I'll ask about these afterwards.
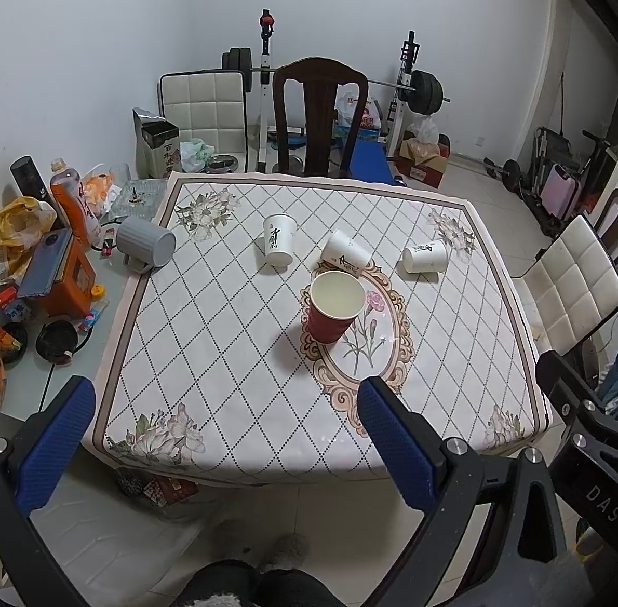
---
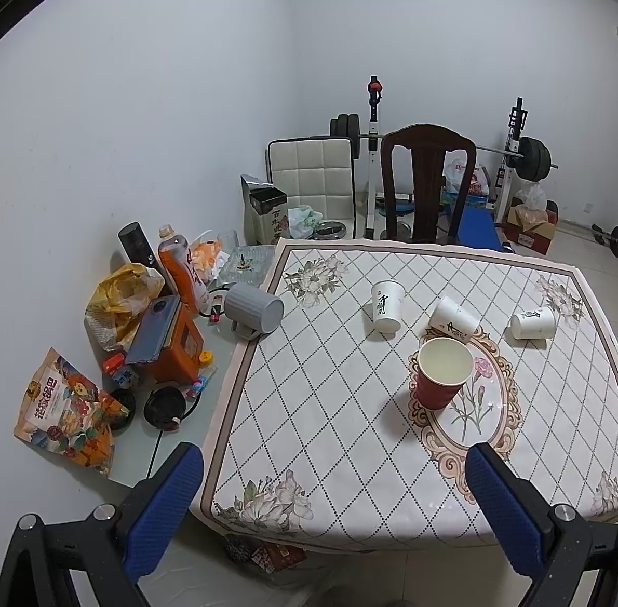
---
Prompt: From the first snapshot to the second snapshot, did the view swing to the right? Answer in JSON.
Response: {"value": "no"}

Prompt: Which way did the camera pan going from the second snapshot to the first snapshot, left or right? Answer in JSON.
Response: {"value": "right"}

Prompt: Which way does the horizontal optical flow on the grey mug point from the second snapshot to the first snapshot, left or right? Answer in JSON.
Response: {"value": "left"}

